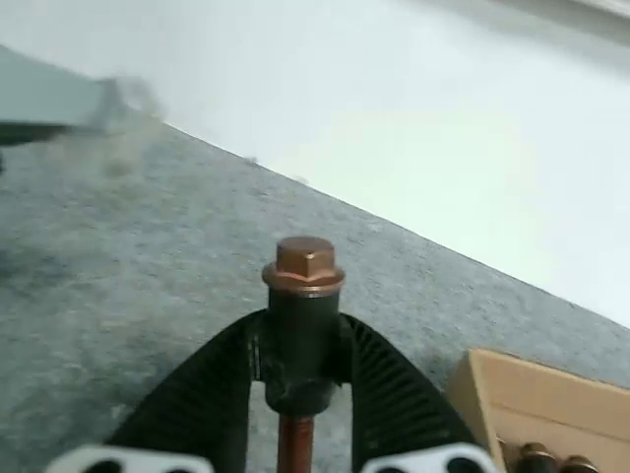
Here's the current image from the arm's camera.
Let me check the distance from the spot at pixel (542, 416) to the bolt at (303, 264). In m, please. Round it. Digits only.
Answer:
0.26
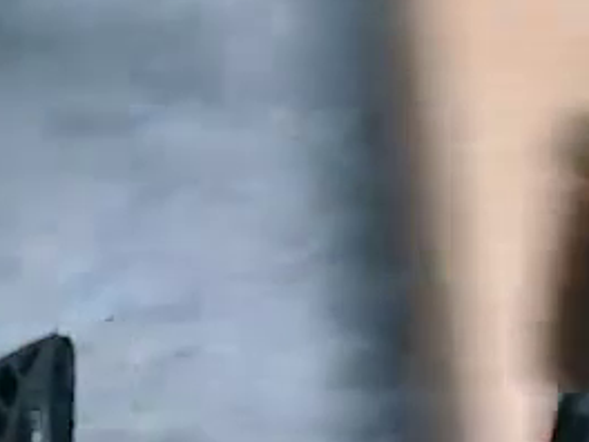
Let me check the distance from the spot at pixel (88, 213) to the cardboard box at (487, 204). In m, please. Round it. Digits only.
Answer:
0.08
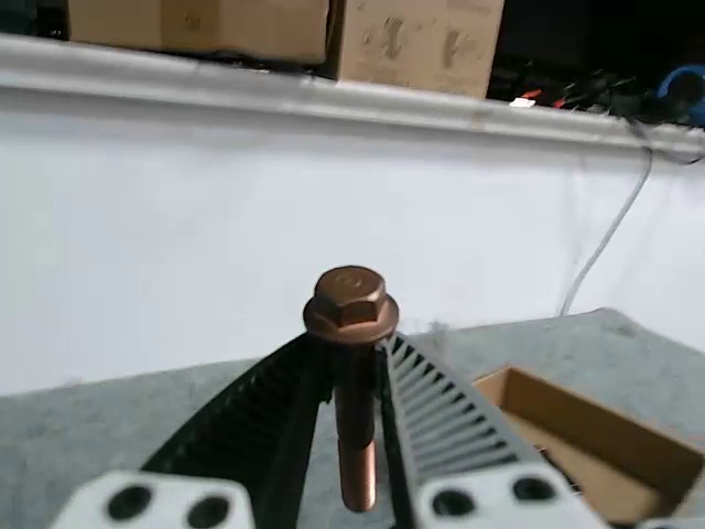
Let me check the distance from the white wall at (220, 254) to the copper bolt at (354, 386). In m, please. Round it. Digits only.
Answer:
0.35
